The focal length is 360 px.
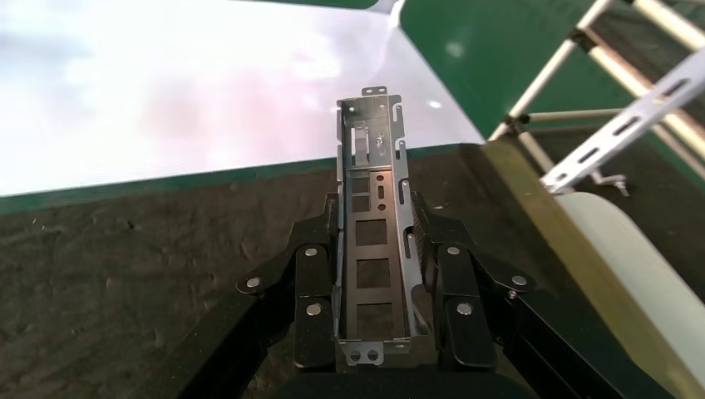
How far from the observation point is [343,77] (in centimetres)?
53.0

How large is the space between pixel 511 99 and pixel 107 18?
44.71 inches

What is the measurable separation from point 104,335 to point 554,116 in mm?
1299

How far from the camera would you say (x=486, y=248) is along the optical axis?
0.865 feet

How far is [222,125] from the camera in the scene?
419 millimetres

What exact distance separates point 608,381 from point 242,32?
55.0cm

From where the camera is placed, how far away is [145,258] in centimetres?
19.4

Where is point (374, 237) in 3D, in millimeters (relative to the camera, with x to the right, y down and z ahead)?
(9, 15, 157)

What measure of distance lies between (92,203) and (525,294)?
0.732 feet

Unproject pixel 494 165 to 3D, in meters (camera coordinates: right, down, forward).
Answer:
(0.125, -0.034, 0.321)

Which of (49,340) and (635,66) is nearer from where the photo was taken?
(49,340)

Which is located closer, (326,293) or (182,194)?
(326,293)

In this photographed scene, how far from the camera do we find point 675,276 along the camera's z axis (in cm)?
39.0

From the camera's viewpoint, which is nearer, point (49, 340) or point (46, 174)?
point (49, 340)

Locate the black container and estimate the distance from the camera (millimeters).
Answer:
[150, 249], 197 millimeters

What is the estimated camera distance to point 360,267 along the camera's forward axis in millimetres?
150

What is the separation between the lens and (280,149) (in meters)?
0.431

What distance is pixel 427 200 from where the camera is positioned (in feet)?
0.910
